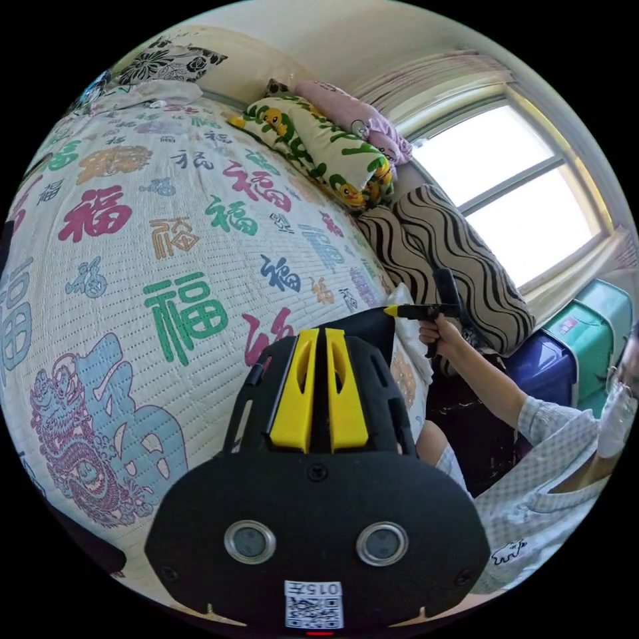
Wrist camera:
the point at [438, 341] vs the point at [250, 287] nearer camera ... the point at [250, 287]
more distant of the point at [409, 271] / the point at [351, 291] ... the point at [409, 271]
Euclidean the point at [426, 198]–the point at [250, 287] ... 42.9 inches
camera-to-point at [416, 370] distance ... 25.1 inches
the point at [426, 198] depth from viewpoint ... 31.3 inches
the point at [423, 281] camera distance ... 34.1 inches
